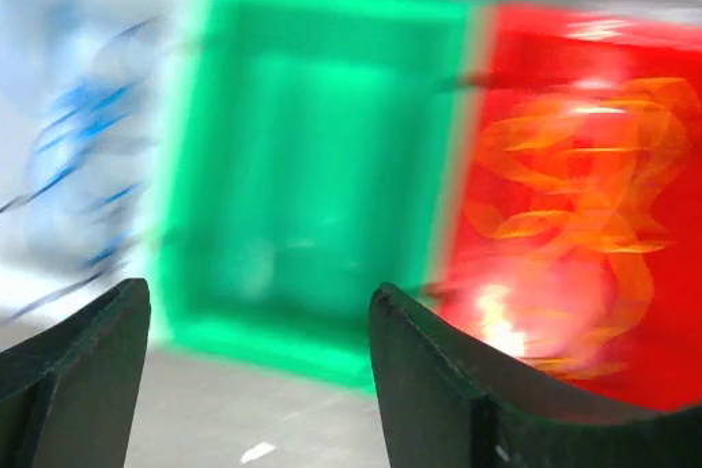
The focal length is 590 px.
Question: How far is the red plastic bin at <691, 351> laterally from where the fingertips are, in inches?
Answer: right by 7.1

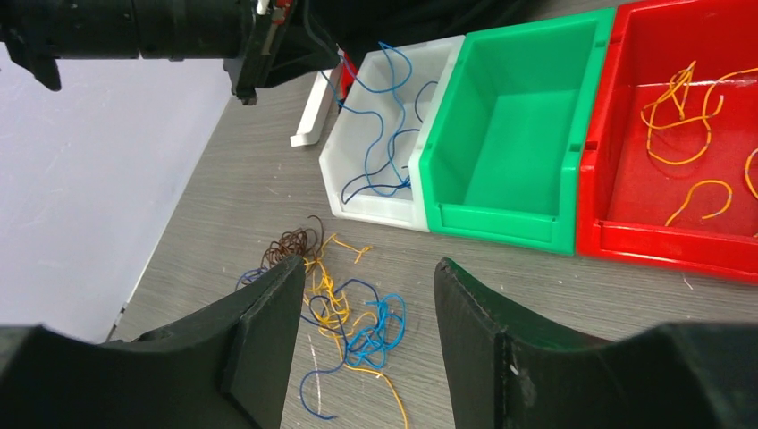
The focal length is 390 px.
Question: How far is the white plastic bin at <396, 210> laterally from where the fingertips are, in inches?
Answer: right by 1.0

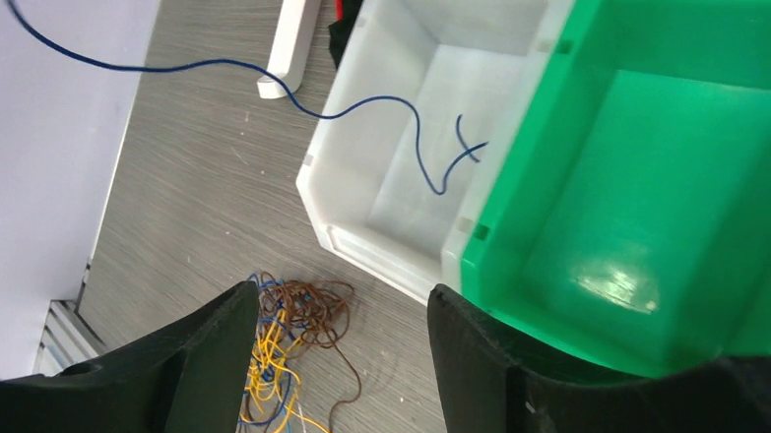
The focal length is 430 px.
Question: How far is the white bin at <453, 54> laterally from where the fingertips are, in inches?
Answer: right by 3.1

